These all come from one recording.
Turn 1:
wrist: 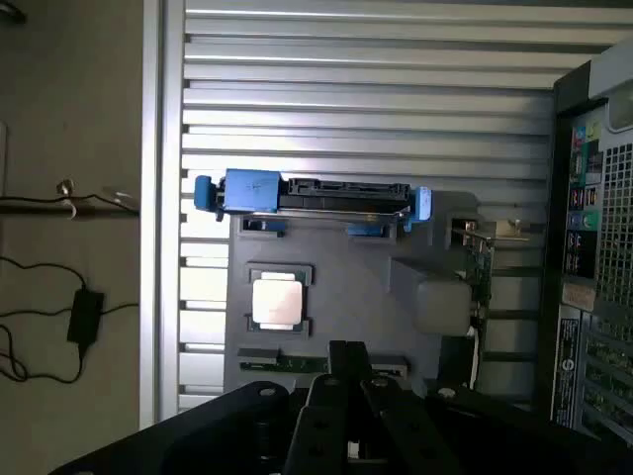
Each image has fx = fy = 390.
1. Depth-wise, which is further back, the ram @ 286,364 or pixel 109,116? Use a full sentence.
From the camera's viewpoint, the farther of the ram @ 286,364 and pixel 109,116 is pixel 109,116.
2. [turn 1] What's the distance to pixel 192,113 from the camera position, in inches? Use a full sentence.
Pixel 192,113 sits 13.8 inches from the camera.
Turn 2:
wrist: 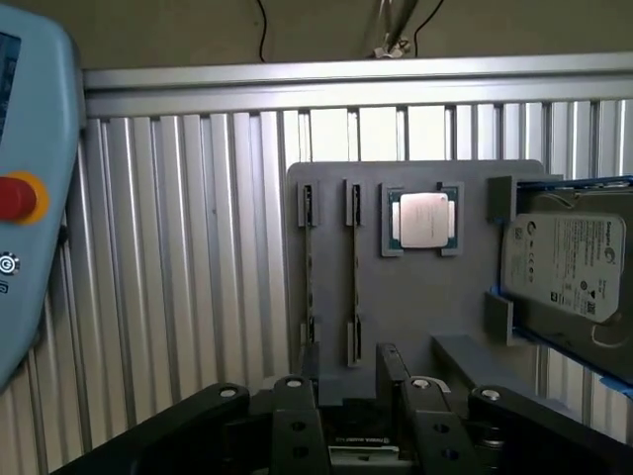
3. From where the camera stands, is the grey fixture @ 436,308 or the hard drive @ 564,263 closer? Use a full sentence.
In this photo, of the grey fixture @ 436,308 and the hard drive @ 564,263, the one closer to the camera is the hard drive.
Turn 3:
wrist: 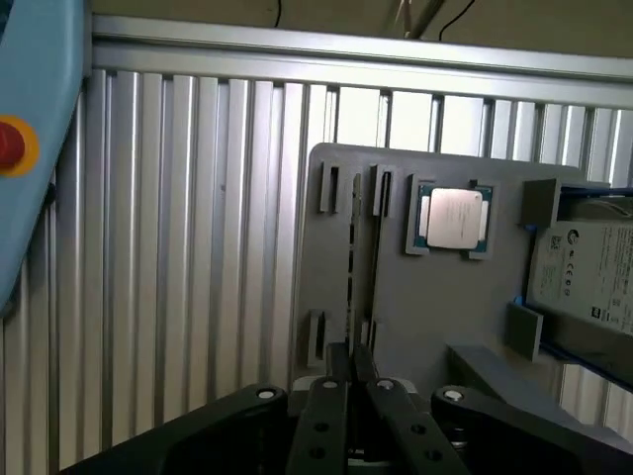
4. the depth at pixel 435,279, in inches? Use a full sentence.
From where the picture was taken, pixel 435,279 is about 11.5 inches away.
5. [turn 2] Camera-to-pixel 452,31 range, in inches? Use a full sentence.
The depth of pixel 452,31 is 43.8 inches.
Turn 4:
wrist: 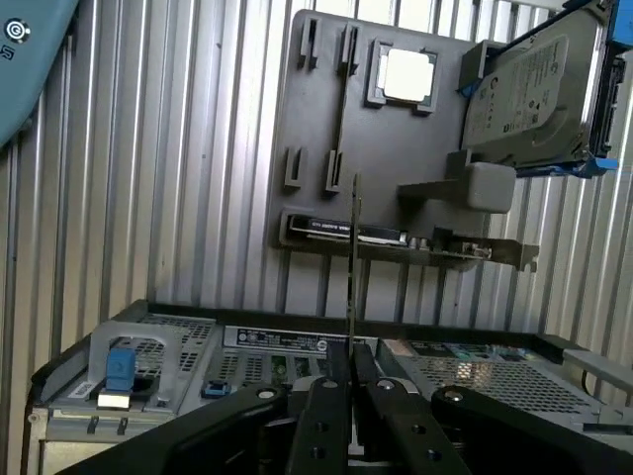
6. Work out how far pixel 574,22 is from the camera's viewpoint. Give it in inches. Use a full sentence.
In camera coordinates, pixel 574,22 has a depth of 9.7 inches.
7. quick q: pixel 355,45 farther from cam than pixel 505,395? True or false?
true
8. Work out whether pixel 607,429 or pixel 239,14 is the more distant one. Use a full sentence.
Of the two, pixel 607,429 and pixel 239,14, the farther is pixel 239,14.
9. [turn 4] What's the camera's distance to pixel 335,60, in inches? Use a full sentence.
The distance between the lens and pixel 335,60 is 13.8 inches.
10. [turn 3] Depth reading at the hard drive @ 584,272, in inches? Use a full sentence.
The range from the camera to the hard drive @ 584,272 is 9.3 inches.
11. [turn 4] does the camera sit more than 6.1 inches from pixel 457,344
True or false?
true
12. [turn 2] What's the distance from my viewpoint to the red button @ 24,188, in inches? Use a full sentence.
The estimated depth of the red button @ 24,188 from the camera is 10.2 inches.
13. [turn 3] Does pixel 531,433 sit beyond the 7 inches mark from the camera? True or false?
false
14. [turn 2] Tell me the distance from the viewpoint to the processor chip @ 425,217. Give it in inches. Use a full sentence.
The scene depth at the processor chip @ 425,217 is 11.8 inches.
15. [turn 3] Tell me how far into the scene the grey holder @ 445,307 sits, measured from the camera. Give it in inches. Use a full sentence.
The distance between the lens and the grey holder @ 445,307 is 11.6 inches.
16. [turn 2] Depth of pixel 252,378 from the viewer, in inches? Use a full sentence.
Pixel 252,378 has a depth from the camera of 13.0 inches.
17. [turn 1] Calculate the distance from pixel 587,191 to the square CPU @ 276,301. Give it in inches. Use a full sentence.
As the crow flies, pixel 587,191 to the square CPU @ 276,301 is 10.3 inches.
